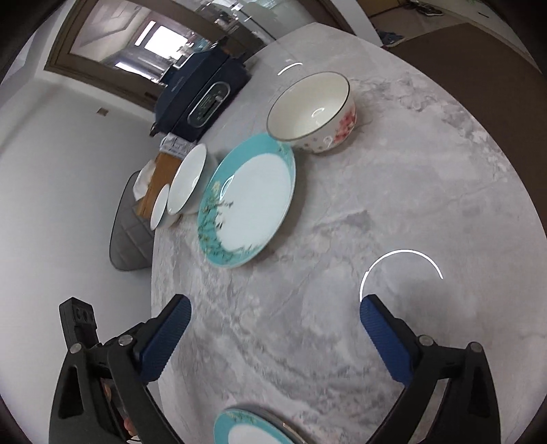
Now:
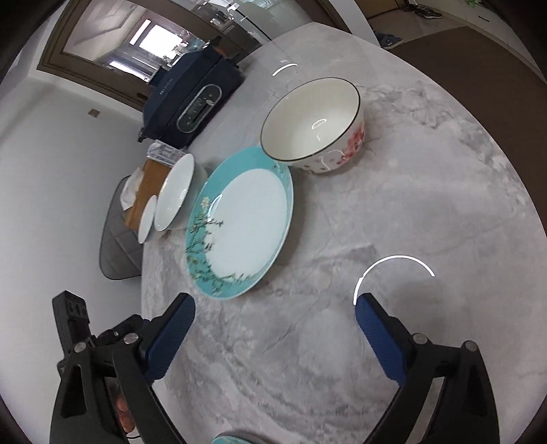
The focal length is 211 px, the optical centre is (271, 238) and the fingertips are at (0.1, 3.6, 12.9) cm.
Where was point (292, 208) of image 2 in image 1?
[294, 183]
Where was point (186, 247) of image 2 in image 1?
[198, 227]
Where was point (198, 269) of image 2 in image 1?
[209, 245]
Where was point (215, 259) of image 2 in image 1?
[225, 236]
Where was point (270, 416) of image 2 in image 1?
[274, 385]
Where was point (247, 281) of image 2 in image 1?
[254, 251]
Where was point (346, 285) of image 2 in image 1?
[343, 247]
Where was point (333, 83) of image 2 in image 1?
[329, 77]
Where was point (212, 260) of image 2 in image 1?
[222, 237]
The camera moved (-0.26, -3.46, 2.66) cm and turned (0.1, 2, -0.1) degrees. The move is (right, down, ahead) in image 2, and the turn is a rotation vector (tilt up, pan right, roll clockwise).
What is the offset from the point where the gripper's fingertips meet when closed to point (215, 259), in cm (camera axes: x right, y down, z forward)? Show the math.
Match in image 1: (225, 236)
Lens distortion: small
Without the rotation = (225, 236) rotated by (-0.1, -2, 0.1) degrees = (217, 236)
Parallax in y = 236 - 259 = -23 px
Pixels from centre = 236 - 238 = -2 px
Depth = (focal length × move down - pixels from centre × move ahead) / parallax = (211 × (-3.46) - (-2) × 2.66) / (-23) = (-730.06 - (-5.32)) / (-23) = -724.74 / (-23) = 31.5 cm
Right of the camera ≈ -8.7 cm
Down from the camera ≈ 3.2 cm
Offset = (right, down, depth) - fingertips = (-8.7, 3.2, 31.5) - (0.1, 3.6, 12.9) = (-8.8, -0.4, 18.6) cm
Would the fingertips close on that exact spot? no
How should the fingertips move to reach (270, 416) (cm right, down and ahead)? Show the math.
Match in image 1: (274, 385)
Lens distortion: too large to triangulate
Depth by eye ≈ 18.8 cm
Right of the camera ≈ -0.2 cm
Down from the camera ≈ 21.7 cm
Offset = (right, down, depth) - fingertips = (-0.2, 21.7, 18.8) - (0.1, 3.6, 12.9) = (-0.3, 18.1, 5.9) cm
Would the fingertips close on that exact spot? no
